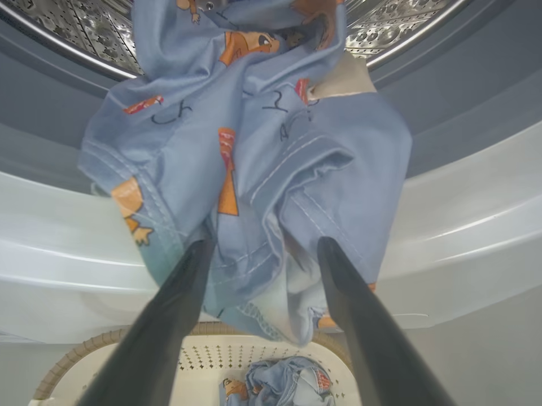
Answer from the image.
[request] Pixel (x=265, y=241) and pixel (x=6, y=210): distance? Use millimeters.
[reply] 137
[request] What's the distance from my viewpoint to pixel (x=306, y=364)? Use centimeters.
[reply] 29.5
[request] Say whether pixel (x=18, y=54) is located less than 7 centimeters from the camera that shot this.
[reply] no
